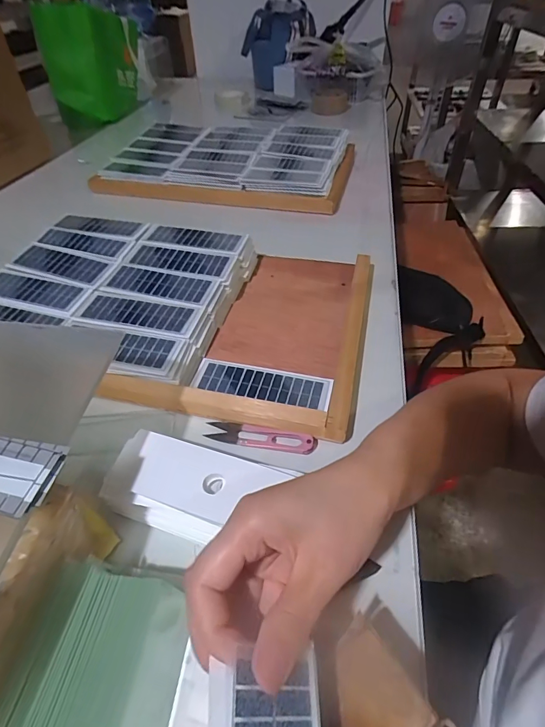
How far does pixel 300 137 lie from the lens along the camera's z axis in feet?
2.711

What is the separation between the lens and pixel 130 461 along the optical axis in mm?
319

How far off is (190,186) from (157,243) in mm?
261

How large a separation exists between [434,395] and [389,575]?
0.148 metres

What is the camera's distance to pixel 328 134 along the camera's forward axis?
0.820 m

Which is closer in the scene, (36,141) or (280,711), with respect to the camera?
(280,711)

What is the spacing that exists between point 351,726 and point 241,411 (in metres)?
0.236

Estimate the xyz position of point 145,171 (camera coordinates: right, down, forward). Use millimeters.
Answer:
(-243, -367, 775)

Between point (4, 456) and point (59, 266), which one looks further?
point (59, 266)

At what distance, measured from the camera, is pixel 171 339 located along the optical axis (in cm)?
43.0

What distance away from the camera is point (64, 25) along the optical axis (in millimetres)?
891

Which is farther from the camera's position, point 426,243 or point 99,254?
point 426,243

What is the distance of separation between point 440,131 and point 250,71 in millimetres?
708

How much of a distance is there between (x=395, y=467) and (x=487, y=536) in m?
1.013

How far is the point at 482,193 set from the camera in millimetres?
1489

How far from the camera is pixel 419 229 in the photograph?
106.9cm

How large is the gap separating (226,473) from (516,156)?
4.103ft

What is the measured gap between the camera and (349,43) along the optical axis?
1.115 m

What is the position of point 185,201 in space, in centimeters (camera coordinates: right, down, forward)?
(-16.3, -30.5, 76.0)

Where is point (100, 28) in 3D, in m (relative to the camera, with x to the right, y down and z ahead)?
(-0.408, -0.793, 0.959)

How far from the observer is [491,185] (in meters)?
1.496

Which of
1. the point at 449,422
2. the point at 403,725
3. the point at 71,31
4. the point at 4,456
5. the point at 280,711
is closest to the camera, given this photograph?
the point at 280,711

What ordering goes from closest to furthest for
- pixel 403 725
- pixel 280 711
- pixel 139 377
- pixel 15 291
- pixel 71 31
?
1. pixel 280 711
2. pixel 403 725
3. pixel 139 377
4. pixel 15 291
5. pixel 71 31
